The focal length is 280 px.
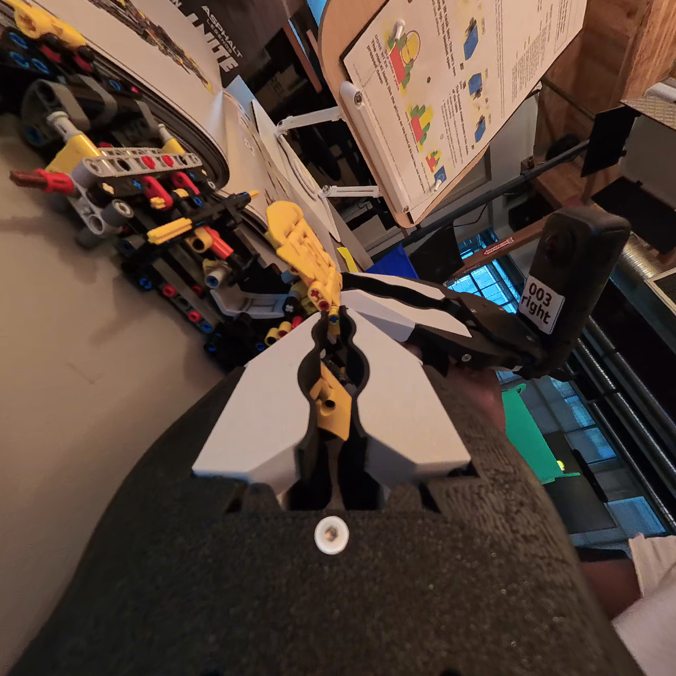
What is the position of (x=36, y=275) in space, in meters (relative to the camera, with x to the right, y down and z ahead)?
(-0.105, -0.022, 0.099)

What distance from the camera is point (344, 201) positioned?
13.726 ft

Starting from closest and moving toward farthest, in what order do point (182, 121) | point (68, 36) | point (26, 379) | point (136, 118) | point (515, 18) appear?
point (26, 379), point (68, 36), point (136, 118), point (182, 121), point (515, 18)

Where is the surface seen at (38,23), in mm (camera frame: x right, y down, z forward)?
(-111, -117, 105)

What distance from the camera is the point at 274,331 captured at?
14.8cm

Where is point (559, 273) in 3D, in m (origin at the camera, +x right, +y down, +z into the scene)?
(0.142, -0.042, 0.181)

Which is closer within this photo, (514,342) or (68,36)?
(68,36)

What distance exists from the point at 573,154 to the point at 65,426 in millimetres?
1019

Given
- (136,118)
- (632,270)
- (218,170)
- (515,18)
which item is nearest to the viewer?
(136,118)

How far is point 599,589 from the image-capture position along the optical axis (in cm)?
25.0

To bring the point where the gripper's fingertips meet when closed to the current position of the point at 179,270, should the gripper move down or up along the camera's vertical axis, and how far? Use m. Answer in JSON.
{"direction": "up", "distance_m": 0.020}

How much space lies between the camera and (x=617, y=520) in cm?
488.1

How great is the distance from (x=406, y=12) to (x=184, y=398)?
46.9 centimetres

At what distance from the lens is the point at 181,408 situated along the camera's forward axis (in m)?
0.125

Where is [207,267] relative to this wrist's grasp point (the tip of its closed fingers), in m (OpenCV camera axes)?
(-0.070, -0.024, 0.000)

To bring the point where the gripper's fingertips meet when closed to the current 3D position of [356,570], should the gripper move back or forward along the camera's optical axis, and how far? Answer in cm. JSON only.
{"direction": "back", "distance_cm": 10.7}

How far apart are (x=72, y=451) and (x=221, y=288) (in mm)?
90

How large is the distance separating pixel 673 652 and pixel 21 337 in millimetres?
393

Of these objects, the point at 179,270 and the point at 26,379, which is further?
the point at 179,270

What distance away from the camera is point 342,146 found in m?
2.227

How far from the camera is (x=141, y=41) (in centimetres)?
18.9

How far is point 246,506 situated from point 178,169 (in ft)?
0.558

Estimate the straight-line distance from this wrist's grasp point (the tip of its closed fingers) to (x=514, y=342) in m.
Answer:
0.123

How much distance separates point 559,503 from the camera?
4.748 metres

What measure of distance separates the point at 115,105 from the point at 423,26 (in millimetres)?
403

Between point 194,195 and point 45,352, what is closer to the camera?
point 45,352

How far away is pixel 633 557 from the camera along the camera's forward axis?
0.257m
